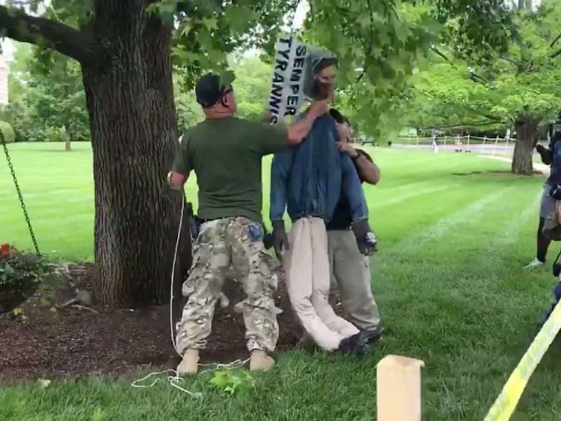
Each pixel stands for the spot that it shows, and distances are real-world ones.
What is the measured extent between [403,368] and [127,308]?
452 cm

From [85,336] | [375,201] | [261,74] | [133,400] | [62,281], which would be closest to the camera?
[133,400]

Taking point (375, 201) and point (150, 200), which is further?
point (375, 201)

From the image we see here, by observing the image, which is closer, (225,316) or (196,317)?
(196,317)

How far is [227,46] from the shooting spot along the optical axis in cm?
584

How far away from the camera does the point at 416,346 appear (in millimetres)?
4947

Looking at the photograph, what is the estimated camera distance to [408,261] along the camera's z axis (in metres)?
8.24

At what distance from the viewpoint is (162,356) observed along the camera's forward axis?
16.2ft

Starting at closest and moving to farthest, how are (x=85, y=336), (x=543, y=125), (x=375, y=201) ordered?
(x=85, y=336), (x=375, y=201), (x=543, y=125)

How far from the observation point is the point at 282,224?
15.6ft

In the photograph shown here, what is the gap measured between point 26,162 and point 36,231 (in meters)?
19.8

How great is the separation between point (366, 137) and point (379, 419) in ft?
15.8

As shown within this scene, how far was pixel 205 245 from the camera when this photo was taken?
15.0ft

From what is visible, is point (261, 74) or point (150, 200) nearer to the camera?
point (150, 200)

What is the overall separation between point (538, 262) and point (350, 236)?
372 cm

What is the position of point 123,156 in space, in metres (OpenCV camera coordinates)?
(-1.22, -0.42, 5.68)

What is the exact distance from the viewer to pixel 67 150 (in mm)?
41352

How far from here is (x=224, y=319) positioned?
5.81m

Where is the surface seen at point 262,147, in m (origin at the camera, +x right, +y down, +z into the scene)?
(-0.11, -0.39, 4.51)

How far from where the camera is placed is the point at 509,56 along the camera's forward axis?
20.1m

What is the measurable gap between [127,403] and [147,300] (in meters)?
1.96

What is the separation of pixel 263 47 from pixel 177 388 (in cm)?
381

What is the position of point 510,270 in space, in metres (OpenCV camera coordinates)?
(2.45, 0.64, 7.63)
